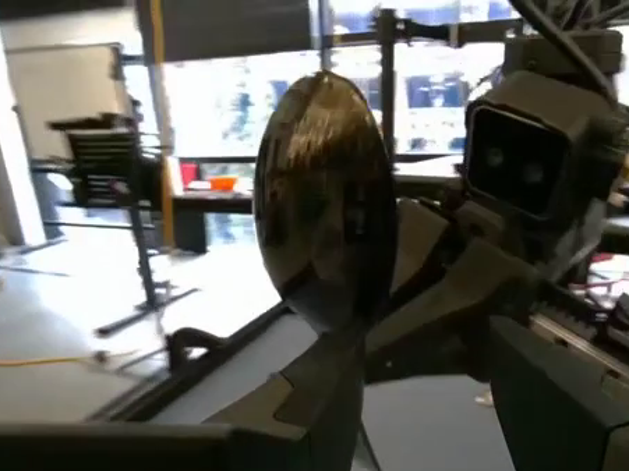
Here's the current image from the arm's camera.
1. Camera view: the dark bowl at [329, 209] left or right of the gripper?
Left
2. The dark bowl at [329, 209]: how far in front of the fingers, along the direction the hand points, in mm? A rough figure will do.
26 millimetres
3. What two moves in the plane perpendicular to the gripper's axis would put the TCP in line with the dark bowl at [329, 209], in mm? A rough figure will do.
25 millimetres left and 24 millimetres up
